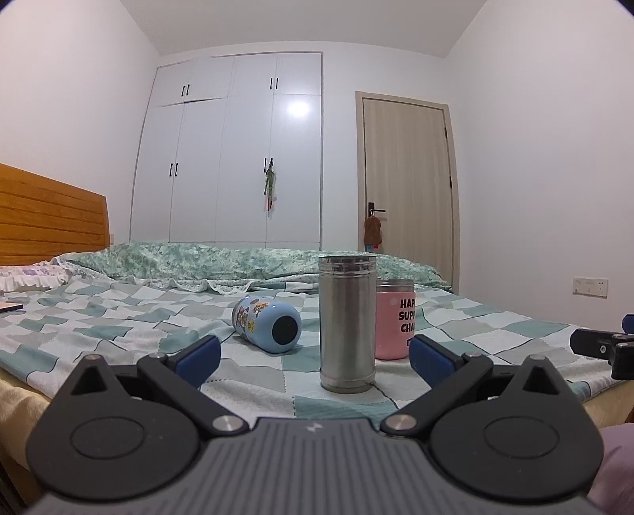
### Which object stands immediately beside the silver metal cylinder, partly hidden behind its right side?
A pink container with dark lettering

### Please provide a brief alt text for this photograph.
Gripper facing three containers on a bed

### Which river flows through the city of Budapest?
The Danube

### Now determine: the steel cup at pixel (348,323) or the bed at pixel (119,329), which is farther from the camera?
bed

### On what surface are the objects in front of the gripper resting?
They are resting on a bed covered with a patterned sheet.

